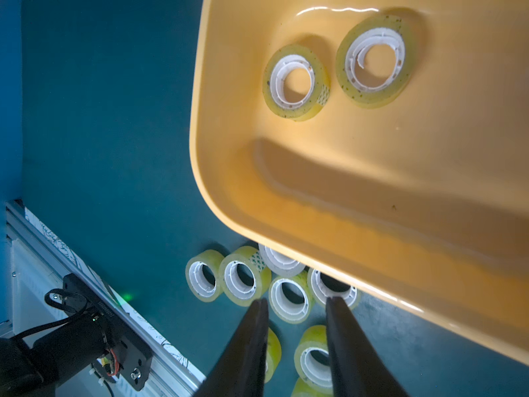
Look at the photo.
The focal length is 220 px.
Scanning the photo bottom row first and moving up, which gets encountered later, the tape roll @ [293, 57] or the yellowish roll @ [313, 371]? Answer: the tape roll
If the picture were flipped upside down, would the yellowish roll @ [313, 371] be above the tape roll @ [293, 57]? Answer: yes
